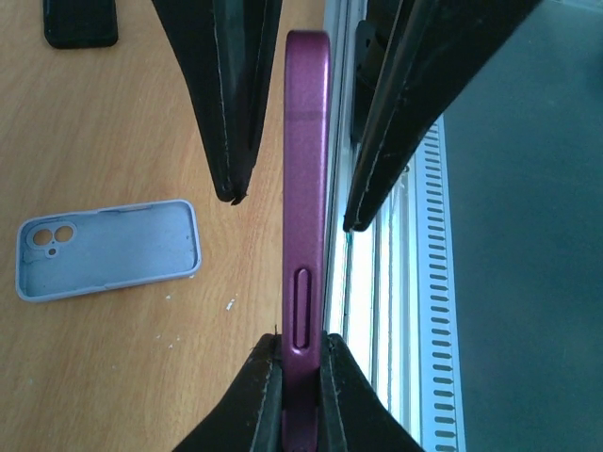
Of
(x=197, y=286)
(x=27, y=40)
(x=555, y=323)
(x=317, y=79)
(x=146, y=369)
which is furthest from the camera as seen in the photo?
(x=27, y=40)

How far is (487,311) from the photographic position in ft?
1.23

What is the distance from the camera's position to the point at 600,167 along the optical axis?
1.587ft

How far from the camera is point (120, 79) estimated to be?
16.18 inches

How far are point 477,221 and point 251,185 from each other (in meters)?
0.26

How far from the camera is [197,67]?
7.0 centimetres

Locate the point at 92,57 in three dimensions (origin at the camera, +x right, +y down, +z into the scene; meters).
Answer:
(-0.234, -0.189, 0.416)

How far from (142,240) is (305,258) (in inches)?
12.31

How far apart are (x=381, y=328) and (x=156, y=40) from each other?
416 mm

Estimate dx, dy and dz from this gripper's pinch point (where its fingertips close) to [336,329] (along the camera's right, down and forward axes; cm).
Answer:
(3.5, 6.5, 24.9)

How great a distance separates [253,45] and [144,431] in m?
0.31

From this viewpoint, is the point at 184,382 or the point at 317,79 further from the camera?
the point at 184,382

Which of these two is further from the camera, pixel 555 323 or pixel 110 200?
pixel 555 323

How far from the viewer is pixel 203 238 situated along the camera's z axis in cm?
35.7

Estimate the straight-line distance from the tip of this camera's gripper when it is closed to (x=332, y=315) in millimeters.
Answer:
261

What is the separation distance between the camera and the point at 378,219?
39.7cm

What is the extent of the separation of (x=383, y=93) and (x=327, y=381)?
56 mm

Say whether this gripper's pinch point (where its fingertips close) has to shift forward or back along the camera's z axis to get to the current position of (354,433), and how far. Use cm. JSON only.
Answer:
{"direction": "back", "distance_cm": 4.2}

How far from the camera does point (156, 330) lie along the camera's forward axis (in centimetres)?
31.8

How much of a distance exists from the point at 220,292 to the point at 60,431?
15.7 cm

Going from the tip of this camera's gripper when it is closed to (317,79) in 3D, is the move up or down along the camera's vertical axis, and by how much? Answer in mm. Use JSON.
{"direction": "up", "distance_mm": 57}

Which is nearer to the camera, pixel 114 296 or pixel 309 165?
pixel 309 165

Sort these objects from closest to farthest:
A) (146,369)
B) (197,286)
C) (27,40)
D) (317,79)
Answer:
(317,79), (146,369), (197,286), (27,40)

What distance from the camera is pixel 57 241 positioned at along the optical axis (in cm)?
33.1

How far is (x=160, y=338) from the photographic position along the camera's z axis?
316mm

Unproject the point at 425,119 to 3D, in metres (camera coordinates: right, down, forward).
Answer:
(0.024, -0.020, 0.069)

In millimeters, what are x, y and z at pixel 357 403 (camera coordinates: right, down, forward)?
(10, 30, 61)
